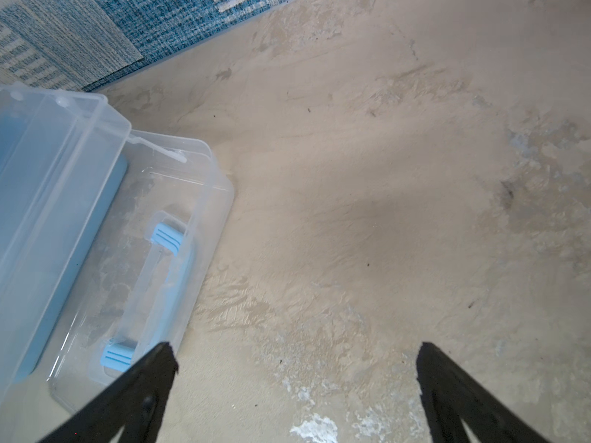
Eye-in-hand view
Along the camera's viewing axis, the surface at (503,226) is 17.9 cm out.
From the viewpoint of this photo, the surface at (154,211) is 27.9 cm away.
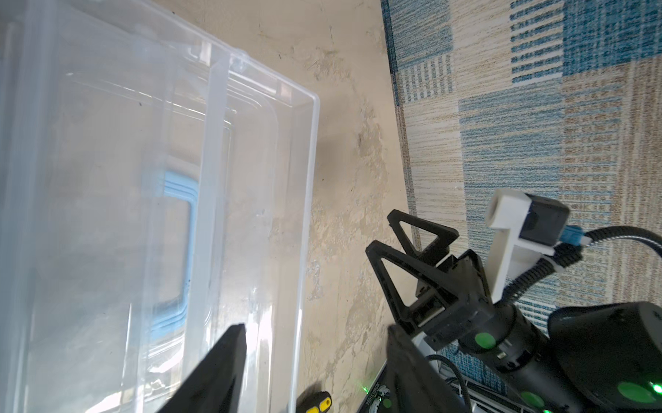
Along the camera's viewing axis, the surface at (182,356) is 22.2 cm out.
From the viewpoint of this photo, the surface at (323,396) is 35.1 cm away.
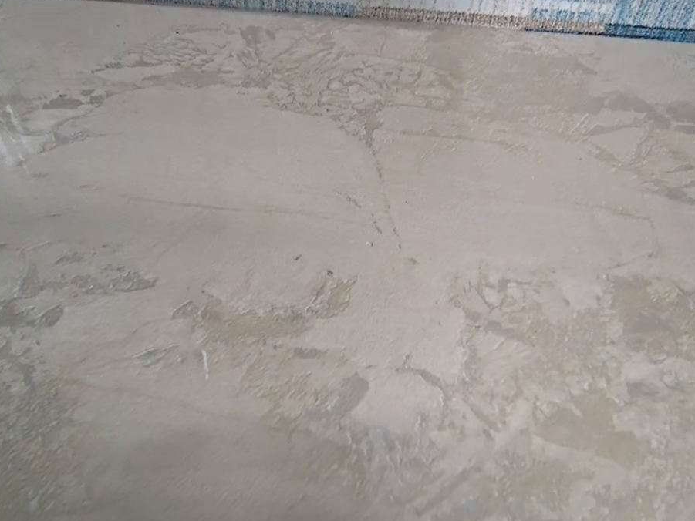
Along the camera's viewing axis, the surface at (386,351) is 20.2 cm out.
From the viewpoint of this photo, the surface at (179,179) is 25.5 cm away.
